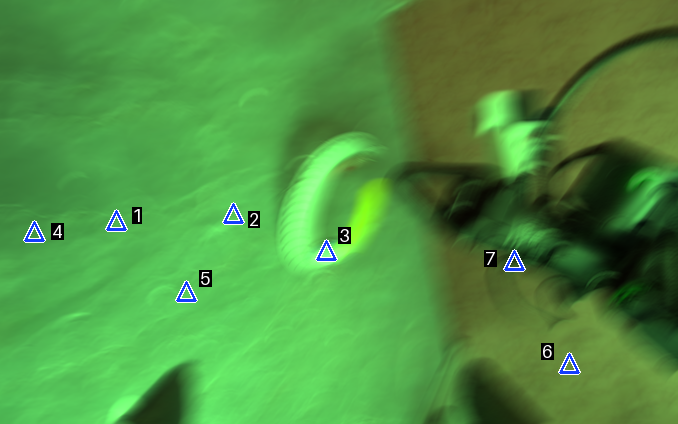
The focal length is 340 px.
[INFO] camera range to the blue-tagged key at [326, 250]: 35.3 cm
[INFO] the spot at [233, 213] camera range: 27.3 cm
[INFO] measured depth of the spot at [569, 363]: 66.5 cm
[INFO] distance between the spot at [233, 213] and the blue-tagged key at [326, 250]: 11.4 cm
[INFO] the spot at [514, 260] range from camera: 32.8 cm
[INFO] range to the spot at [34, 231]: 16.3 cm
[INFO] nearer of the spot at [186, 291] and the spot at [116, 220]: the spot at [116, 220]
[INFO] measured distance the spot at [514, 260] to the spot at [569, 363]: 48.3 cm
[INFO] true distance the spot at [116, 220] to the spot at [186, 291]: 6.3 cm
